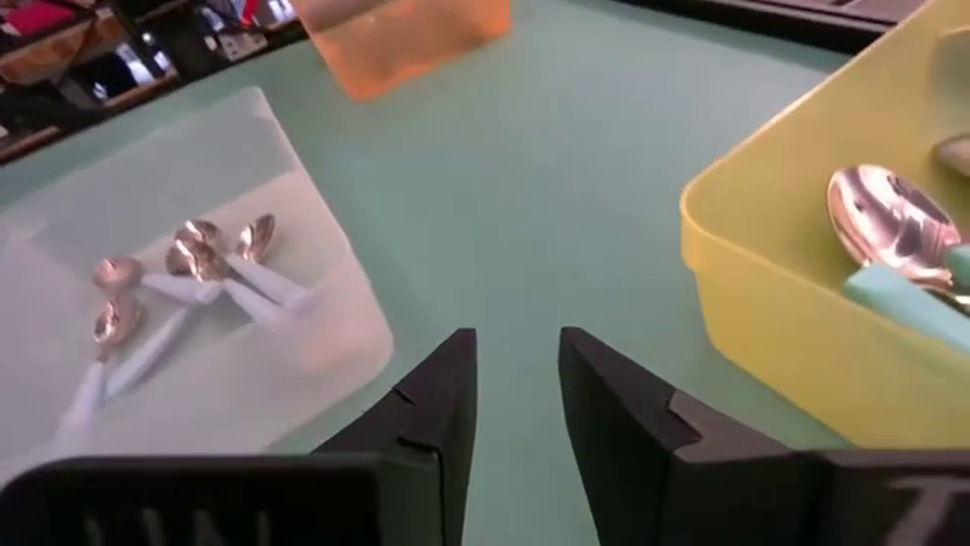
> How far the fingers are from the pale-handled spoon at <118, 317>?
~31.3 cm
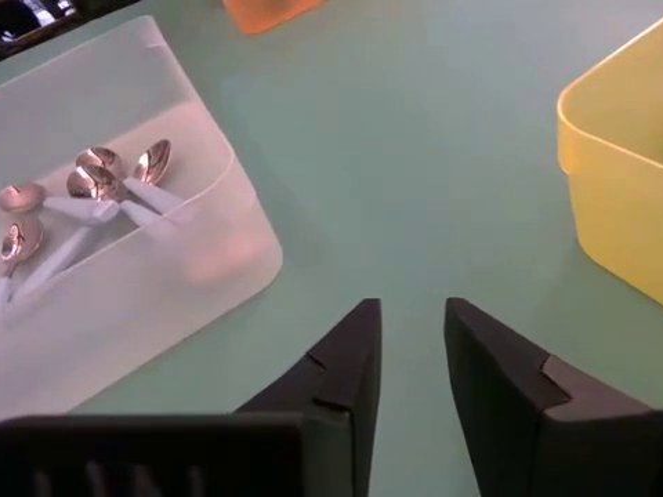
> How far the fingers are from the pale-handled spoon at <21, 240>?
~30.4 cm
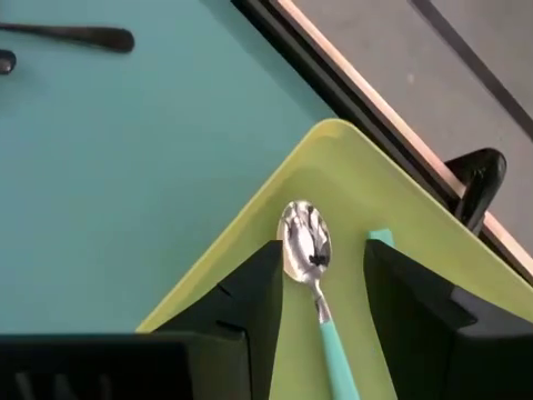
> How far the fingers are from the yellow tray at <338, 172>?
~15.7 cm
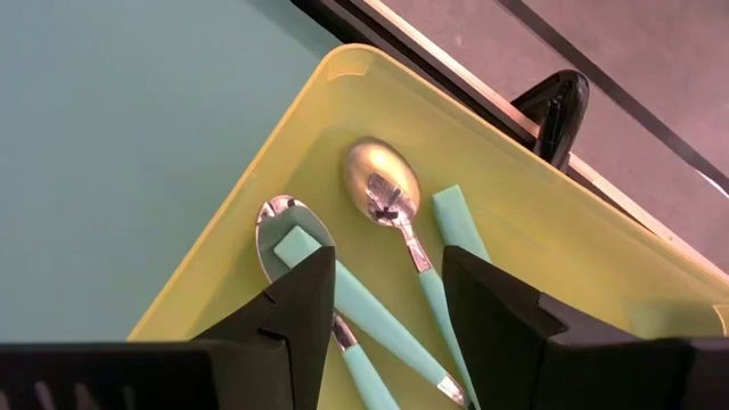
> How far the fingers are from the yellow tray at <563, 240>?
~15.0 cm
